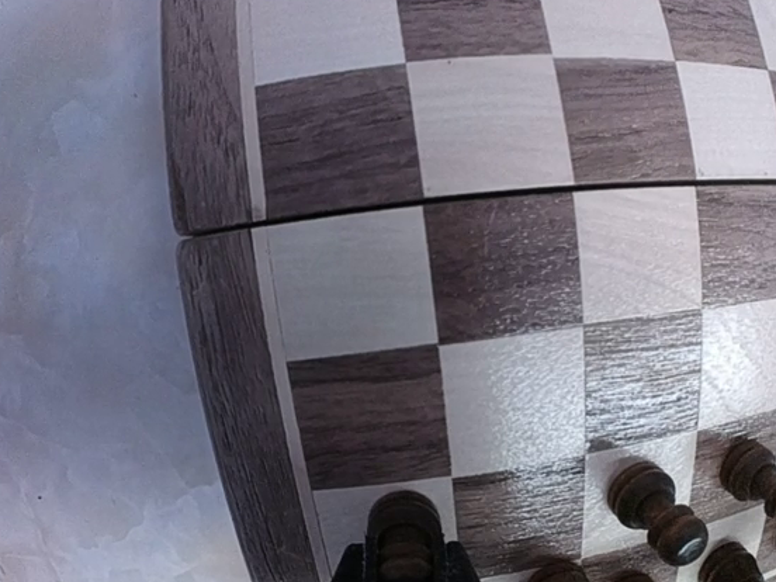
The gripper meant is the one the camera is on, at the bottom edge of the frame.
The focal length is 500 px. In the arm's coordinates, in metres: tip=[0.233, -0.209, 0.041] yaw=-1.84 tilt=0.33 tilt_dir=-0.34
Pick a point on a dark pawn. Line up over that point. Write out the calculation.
Dark pawn: pixel (643, 491)
Going straight down, the gripper lands at: (402, 562)
Error right in the image ≈ 0.053 m
Error up in the image ≈ 0.011 m
Image right, in the arm's axes = (cos(yaw), sin(yaw)) = (cos(-1.84), sin(-1.84)) = (-0.266, -0.964)
Image up, in the arm's axes = (-sin(yaw), cos(yaw)) = (0.964, -0.266)
Move = error right × image right + error up × image up = 0.053 × (-0.266, -0.964) + 0.011 × (0.964, -0.266) = (-0.003, -0.054) m
Goal = tip + move = (0.233, -0.209) + (-0.003, -0.054) = (0.230, -0.263) m
Length of the move = √((-0.003)² + (-0.054)²) = 0.054 m
Lined up before the move (within 0.02 m)? 0.054 ≥ 0.02, so no
